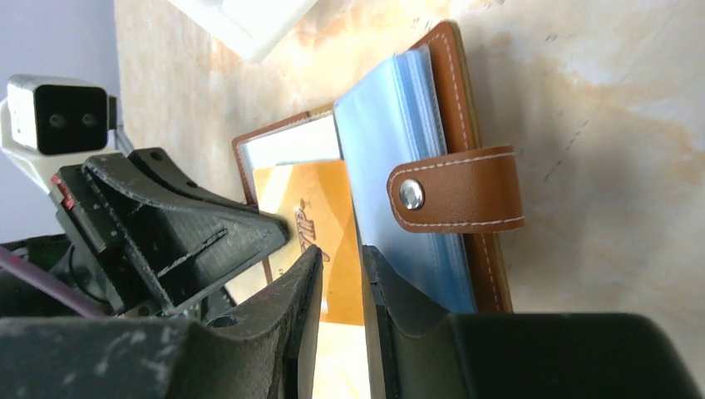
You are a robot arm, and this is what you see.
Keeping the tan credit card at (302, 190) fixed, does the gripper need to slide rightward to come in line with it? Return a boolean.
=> false
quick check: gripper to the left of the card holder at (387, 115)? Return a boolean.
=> true
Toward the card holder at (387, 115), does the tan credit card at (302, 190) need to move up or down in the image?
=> up
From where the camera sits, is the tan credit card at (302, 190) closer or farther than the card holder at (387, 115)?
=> farther
